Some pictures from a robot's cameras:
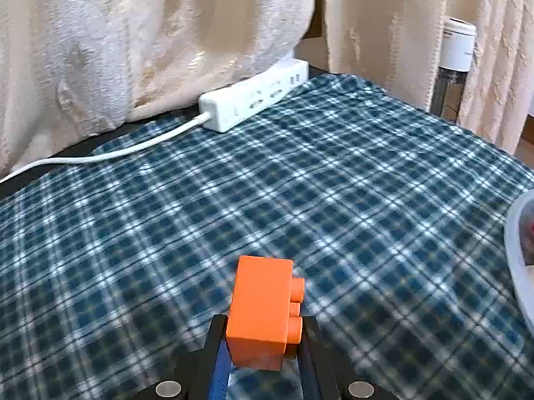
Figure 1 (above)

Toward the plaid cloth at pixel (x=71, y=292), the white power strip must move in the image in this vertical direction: down.
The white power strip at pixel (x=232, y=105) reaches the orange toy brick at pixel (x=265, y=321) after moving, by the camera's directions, 3.6 cm to the right, 17.9 cm down and 26.5 cm back.
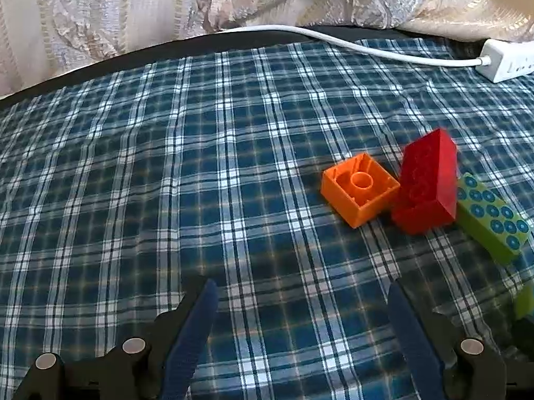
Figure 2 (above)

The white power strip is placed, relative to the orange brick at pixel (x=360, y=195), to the right in this shot.
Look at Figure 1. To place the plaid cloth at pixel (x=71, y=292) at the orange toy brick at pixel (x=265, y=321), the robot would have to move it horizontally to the right in the image.
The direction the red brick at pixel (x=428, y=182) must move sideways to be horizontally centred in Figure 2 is left.
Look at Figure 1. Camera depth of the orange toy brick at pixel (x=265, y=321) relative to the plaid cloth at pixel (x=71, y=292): closer.
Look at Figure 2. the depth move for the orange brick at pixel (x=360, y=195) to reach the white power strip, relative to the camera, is farther
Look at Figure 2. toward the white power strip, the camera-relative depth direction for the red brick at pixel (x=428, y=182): farther
